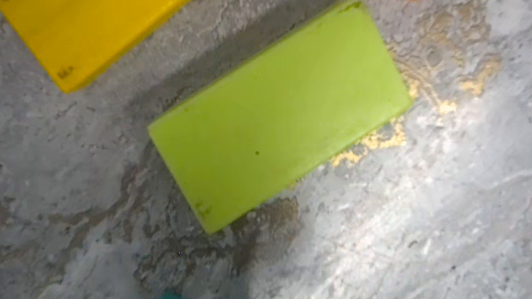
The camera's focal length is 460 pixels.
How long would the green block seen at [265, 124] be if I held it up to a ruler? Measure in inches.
2.3 inches.
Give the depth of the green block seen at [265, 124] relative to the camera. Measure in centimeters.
11.1 centimeters or so.
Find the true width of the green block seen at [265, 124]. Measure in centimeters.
Best guess: 2.9 centimeters.
